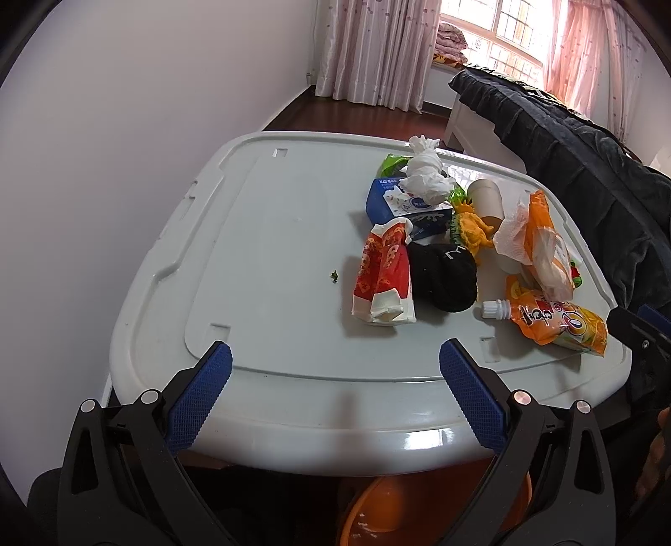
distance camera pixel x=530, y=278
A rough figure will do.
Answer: around 20 centimetres
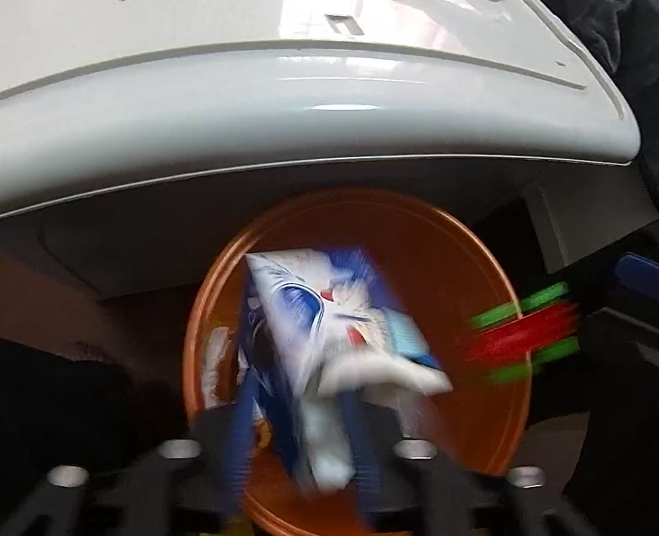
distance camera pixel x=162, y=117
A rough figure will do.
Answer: around 14 centimetres
